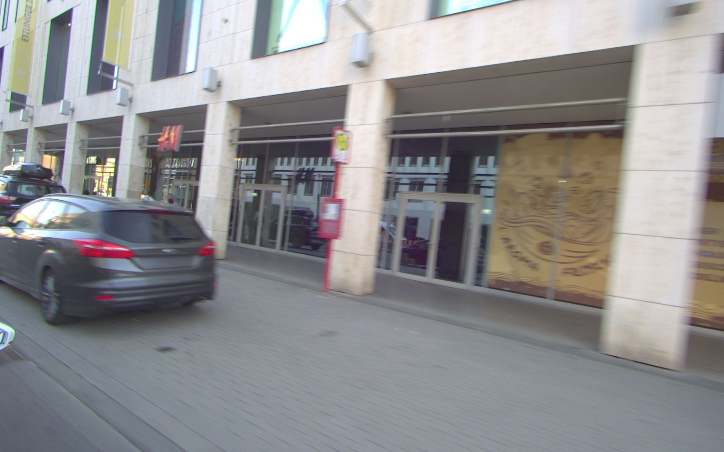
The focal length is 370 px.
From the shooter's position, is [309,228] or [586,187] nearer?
[586,187]

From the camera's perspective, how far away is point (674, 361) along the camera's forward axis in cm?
485

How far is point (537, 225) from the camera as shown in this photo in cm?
882

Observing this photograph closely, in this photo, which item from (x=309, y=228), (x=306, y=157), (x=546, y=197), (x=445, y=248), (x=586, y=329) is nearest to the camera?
(x=586, y=329)

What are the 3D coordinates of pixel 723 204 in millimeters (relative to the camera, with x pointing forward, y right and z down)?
(7094, 6867, -579)

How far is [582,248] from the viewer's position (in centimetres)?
833

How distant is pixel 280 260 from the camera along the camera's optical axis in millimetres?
11999

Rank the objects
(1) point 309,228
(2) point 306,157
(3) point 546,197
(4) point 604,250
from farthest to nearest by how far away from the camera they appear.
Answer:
(1) point 309,228 > (2) point 306,157 > (3) point 546,197 > (4) point 604,250

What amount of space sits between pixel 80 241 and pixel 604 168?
9.45 metres

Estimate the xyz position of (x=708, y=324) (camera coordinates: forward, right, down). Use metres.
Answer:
(7.13, 6.61, 1.63)

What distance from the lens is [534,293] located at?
879 cm

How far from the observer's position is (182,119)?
12.6 m

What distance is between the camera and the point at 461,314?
698 centimetres

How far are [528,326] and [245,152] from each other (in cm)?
1490

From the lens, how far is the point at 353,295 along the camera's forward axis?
7.61 m

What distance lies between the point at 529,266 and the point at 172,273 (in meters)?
7.67

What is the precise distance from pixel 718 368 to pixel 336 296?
5.96 meters

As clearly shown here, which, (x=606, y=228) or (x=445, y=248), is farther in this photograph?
(x=445, y=248)

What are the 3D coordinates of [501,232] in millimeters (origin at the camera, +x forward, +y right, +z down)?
(9278, 3445, -85)

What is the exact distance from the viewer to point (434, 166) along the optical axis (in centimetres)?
3314

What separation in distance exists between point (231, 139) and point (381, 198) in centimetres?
509

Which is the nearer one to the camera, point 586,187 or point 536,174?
point 586,187

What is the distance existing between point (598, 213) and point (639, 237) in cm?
340
